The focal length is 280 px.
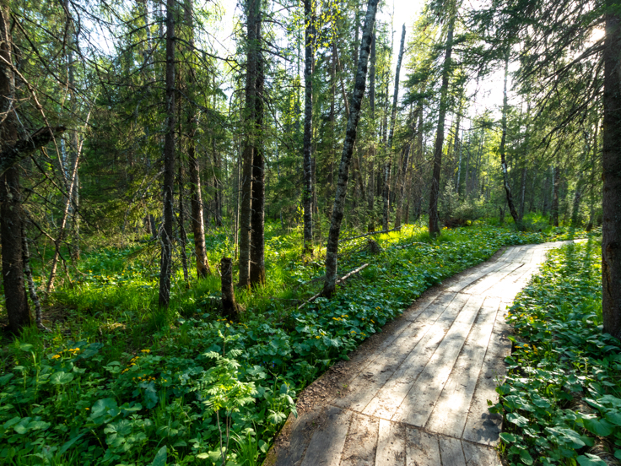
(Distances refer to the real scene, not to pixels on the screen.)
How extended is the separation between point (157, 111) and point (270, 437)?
18.1 ft

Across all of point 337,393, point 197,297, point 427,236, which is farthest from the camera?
point 427,236

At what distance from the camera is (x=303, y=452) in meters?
2.36

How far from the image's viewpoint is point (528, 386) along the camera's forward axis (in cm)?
281

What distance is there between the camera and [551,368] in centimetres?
309

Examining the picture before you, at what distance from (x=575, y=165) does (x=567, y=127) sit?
3.49 ft

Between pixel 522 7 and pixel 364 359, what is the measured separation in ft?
17.4

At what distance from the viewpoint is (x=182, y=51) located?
18.1ft

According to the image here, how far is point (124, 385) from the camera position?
305 centimetres

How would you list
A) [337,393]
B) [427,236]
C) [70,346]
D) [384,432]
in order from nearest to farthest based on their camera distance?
[384,432] → [337,393] → [70,346] → [427,236]

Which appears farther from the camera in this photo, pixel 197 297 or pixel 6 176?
pixel 197 297

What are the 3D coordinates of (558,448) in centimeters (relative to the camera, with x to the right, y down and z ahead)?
(194, 168, 212)

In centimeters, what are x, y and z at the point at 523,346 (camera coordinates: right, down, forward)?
(285, 151, 364)

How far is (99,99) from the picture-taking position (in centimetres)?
488

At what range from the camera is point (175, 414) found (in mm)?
2679

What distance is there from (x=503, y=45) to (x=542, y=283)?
5.20 metres

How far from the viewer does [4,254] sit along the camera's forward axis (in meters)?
4.44

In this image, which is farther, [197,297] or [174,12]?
[197,297]

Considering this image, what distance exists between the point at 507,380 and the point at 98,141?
7127 millimetres

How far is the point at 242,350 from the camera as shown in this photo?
3.41 metres

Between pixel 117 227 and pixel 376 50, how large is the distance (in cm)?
1743

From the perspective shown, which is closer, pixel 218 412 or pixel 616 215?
pixel 218 412

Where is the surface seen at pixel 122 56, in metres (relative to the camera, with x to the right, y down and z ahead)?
(-2.95, -2.79, 4.56)
